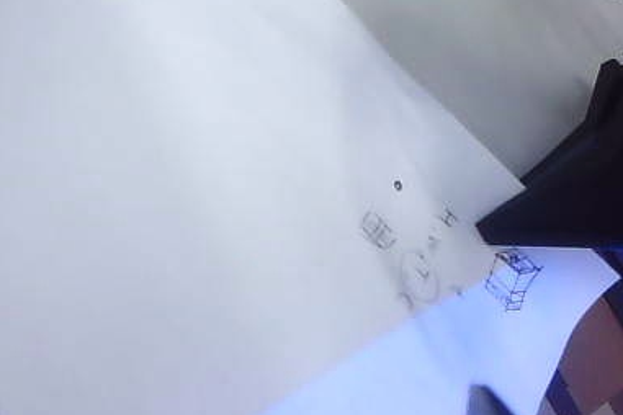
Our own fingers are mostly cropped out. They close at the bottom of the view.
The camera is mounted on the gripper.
Operator: Which way should I jog the tool to line it up with the paper seen at (85, 144), left or right?
Robot: Left
Operator: How far ahead along the tool axis is the paper seen at (85, 144) from the TCP? A rough figure will do. Write numbers in words.
Robot: Fourteen centimetres
